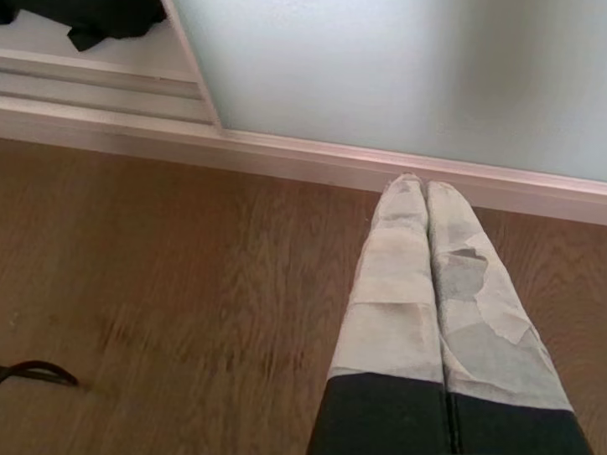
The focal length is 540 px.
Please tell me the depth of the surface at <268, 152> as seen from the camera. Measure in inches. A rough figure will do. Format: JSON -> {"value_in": 30}
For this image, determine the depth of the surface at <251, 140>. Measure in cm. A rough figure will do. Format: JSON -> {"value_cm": 76}
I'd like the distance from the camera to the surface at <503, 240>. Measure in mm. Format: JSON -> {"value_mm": 713}
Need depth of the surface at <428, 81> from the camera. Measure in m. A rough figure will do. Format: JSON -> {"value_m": 0.58}
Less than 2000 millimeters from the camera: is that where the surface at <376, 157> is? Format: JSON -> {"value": true}
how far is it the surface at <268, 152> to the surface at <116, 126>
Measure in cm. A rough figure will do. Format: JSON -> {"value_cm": 22}
